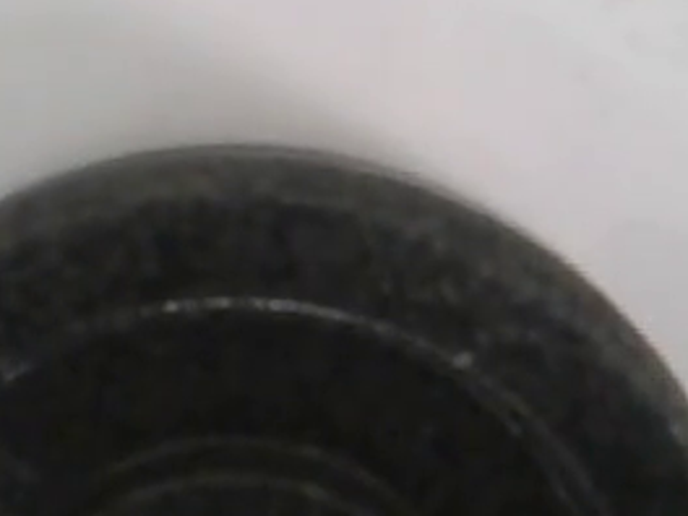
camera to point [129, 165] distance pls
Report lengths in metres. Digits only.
0.103
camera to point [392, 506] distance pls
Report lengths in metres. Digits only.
0.109
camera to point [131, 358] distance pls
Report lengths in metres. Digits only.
0.104
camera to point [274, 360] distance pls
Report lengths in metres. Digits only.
0.105
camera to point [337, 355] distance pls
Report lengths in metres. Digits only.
0.105
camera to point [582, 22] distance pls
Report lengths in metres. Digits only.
0.113
